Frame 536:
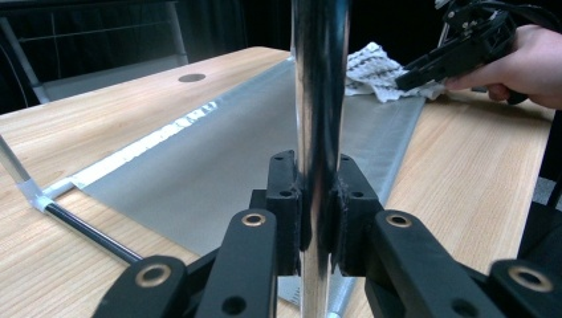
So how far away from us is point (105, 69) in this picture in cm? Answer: Along the camera's viewing axis, point (105, 69) is 165.9 centimetres out.
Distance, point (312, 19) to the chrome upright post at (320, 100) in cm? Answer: Between point (312, 19) and the chrome upright post at (320, 100), the distance is 1.8 centimetres.
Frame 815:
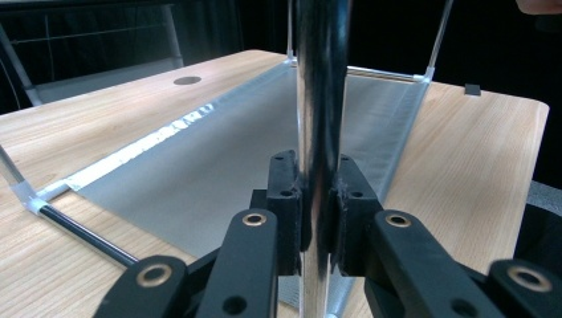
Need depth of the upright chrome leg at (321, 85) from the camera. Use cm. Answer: The camera's distance to the upright chrome leg at (321, 85) comes out to 6.7 centimetres.
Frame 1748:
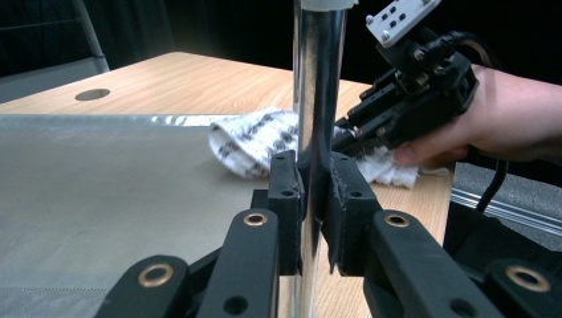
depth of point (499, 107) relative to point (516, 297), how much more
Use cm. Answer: Point (499, 107) sits deeper in the scene than point (516, 297), by 16.3 centimetres.
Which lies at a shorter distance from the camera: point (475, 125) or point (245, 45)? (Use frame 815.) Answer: Depth-wise, of point (475, 125) and point (245, 45), the nearer is point (475, 125).
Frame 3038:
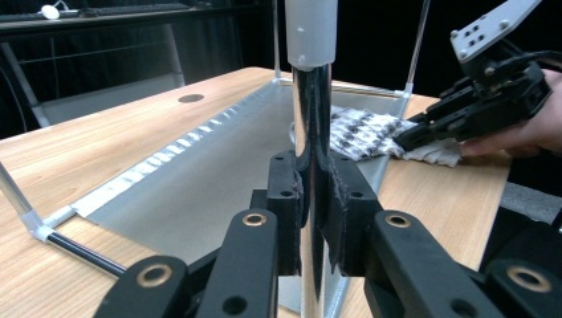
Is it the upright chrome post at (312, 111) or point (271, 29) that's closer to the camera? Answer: Between the upright chrome post at (312, 111) and point (271, 29), the one closer to the camera is the upright chrome post at (312, 111).
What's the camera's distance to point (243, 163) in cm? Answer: Point (243, 163) lies at roughly 35.1 centimetres from the camera.
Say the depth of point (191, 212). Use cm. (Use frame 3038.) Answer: The z-distance from the camera to point (191, 212) is 27.7 centimetres.
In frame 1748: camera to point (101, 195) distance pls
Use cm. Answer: Point (101, 195) has a depth from the camera of 26.0 centimetres.
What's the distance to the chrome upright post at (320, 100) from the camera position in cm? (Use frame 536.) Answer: The camera is separated from the chrome upright post at (320, 100) by 6.9 centimetres.
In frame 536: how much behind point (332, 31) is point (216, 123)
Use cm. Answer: Measured from the camera, point (216, 123) sits behind point (332, 31) by 31.1 centimetres.
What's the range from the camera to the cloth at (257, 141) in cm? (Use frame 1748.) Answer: The cloth at (257, 141) is at a depth of 26.2 centimetres.
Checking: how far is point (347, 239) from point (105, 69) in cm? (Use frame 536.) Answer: A string stretched from point (347, 239) to point (105, 69) would measure 197.0 centimetres.
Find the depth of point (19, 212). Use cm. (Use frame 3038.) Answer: Point (19, 212) appears at a camera distance of 24.7 centimetres.
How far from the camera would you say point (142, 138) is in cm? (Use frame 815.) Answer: Seen from the camera, point (142, 138) lies at a depth of 34.6 centimetres.
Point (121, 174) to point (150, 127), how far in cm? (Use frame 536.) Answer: Point (121, 174) and point (150, 127) are 10.3 centimetres apart.
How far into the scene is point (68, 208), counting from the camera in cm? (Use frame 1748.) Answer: The camera depth at point (68, 208) is 24.6 centimetres.
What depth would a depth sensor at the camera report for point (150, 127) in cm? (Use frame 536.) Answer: The picture puts point (150, 127) at a depth of 37.3 centimetres.
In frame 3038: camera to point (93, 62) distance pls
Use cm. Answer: The camera is separated from point (93, 62) by 165.5 centimetres.
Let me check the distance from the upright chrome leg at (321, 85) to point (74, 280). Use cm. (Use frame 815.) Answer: The straight-line distance between the upright chrome leg at (321, 85) and point (74, 280) is 21.2 centimetres.
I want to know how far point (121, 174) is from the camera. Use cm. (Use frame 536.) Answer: Relative to the camera, point (121, 174) sits at a depth of 28.7 centimetres.
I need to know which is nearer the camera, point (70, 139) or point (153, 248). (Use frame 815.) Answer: Between point (70, 139) and point (153, 248), the one more in the foreground is point (153, 248).
